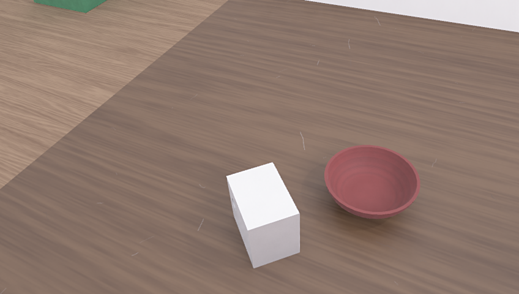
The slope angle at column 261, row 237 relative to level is 90 degrees.
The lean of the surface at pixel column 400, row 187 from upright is 47 degrees.
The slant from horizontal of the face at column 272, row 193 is 0 degrees.
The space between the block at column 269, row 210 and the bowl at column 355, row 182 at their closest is 2 inches.
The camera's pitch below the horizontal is 44 degrees.
